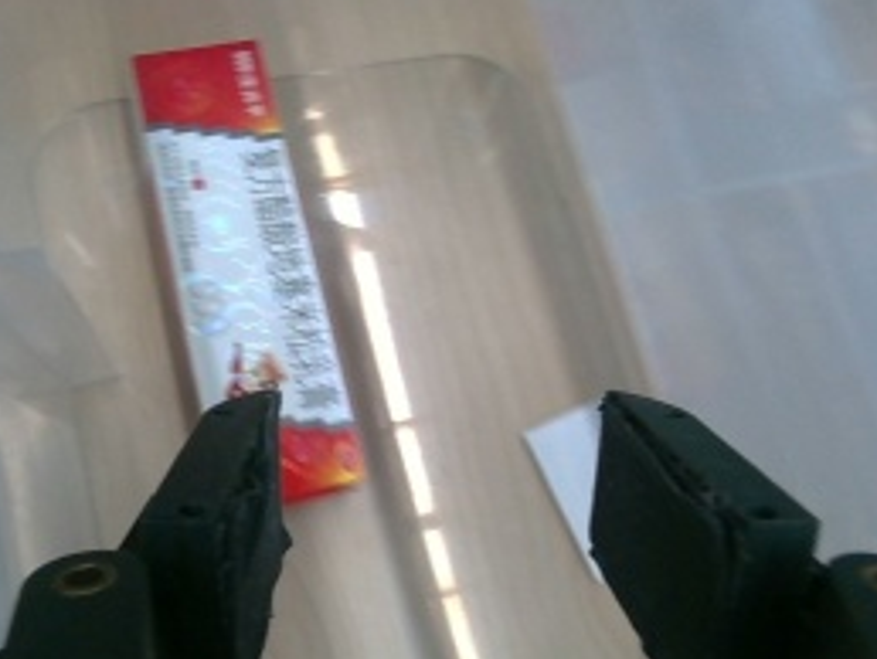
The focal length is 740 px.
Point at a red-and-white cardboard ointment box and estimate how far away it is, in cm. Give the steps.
Position in the image: (239, 249)
Opposite edges: (178, 287), (310, 254)
Apparent span = √((310 - 178)² + (287 - 254)²) = 136 px
Physical span ≈ 3.8 cm
Distance from the camera = focal length × physical span / apparent span = 740 × 3.8 / 136 = 20.7 cm
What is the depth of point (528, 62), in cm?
27.2
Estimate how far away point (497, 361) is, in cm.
24.5
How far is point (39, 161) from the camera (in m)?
0.24
